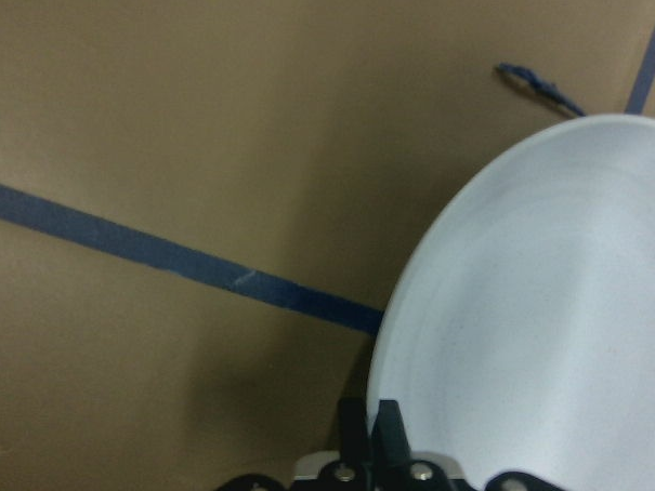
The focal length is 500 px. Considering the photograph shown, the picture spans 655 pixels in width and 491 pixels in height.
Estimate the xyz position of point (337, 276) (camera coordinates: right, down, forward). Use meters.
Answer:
(0.004, 0.012, 0.187)

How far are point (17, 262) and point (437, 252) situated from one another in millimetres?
139

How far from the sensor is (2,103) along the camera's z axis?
14.9 centimetres

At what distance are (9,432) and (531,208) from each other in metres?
0.201

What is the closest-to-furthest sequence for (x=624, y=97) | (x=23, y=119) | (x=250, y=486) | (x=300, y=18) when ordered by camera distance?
(x=250, y=486)
(x=23, y=119)
(x=300, y=18)
(x=624, y=97)

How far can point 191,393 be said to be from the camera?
0.570 ft

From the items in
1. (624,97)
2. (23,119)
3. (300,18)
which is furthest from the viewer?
(624,97)

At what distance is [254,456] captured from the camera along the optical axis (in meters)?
0.183

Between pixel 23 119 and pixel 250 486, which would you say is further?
pixel 23 119

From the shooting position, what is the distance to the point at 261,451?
0.604ft

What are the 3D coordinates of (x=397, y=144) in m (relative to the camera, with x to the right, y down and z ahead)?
(0.027, -0.038, 0.191)

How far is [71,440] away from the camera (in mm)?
163

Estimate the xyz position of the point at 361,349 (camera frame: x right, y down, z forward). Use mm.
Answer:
(13, 40, 193)

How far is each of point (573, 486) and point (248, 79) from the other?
221 millimetres

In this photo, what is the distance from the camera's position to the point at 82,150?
157 millimetres

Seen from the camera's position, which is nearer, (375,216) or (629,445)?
(375,216)

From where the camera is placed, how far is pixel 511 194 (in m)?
0.192

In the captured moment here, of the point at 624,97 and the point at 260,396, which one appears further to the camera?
the point at 624,97

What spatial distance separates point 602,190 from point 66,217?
203mm

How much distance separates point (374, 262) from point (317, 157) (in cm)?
4.5

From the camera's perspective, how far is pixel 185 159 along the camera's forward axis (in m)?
0.167

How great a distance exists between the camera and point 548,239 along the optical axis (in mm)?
211

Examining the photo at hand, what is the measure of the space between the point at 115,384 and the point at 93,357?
12 millimetres
